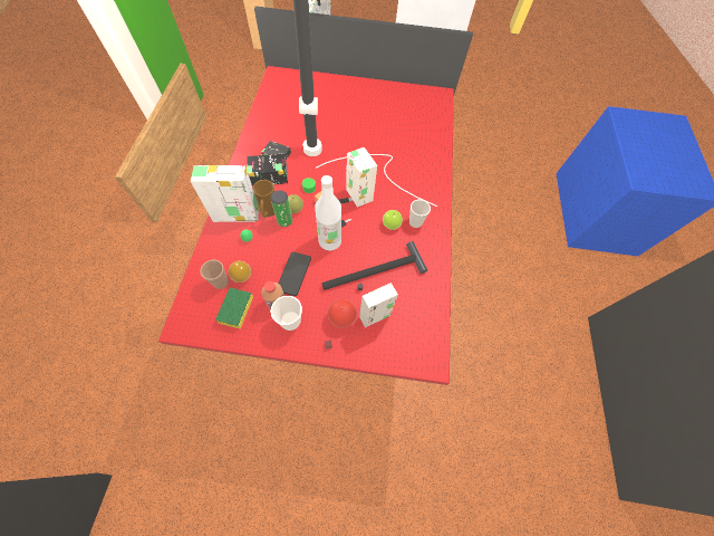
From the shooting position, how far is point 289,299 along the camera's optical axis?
100.8 cm

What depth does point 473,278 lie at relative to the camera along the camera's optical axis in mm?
1931

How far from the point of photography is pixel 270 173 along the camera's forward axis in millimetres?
1235

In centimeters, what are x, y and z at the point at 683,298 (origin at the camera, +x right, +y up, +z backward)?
(120.6, -11.3, -131.4)

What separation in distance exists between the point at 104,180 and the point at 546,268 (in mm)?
2629

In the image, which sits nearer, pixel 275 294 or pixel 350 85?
pixel 275 294

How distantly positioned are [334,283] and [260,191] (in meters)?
0.406

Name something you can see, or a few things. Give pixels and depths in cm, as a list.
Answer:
- box [377, 305]: 92.6 cm
- mug [264, 200]: 114.5 cm
- sponge [234, 307]: 103.5 cm

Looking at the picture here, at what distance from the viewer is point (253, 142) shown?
54.24 inches

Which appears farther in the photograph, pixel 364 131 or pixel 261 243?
pixel 364 131

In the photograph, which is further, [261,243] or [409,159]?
[409,159]

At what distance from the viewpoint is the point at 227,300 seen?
104.4cm

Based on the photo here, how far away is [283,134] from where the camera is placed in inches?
55.23

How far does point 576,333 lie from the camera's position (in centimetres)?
181.2

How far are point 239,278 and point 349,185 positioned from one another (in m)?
0.487

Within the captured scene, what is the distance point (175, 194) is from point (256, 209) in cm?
120.2

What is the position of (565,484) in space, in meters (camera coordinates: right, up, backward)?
(0.881, -0.914, -1.505)

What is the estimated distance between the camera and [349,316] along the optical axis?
1.000 meters
